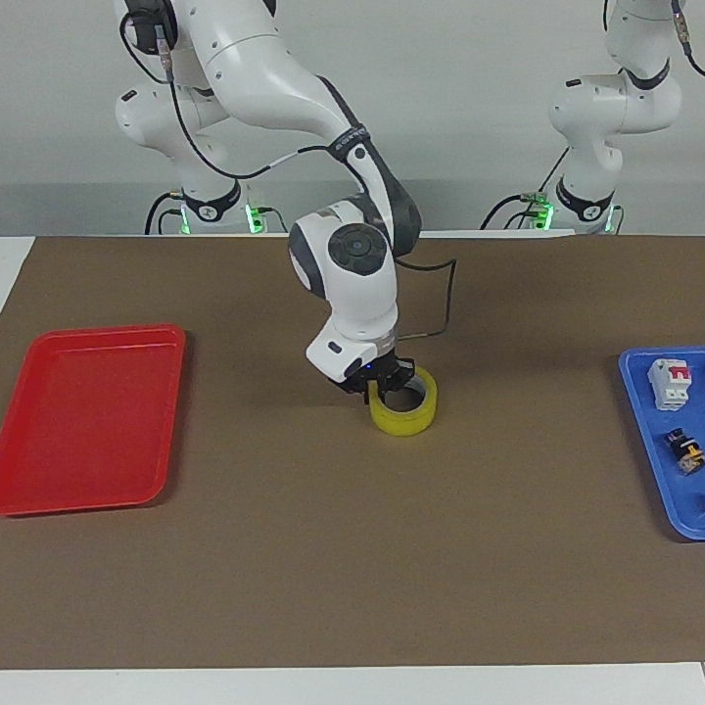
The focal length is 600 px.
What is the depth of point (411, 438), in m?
0.972
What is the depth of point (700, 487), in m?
0.930
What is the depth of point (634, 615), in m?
0.822
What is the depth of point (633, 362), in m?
1.038
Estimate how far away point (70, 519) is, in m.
0.881
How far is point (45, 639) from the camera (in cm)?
79.0
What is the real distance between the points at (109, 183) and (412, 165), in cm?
93.9
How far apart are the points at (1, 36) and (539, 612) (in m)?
1.772
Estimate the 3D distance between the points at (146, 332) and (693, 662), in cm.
98.1
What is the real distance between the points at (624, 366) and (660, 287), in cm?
24.1
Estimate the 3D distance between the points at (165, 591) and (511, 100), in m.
1.493
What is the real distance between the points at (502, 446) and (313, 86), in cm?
59.7
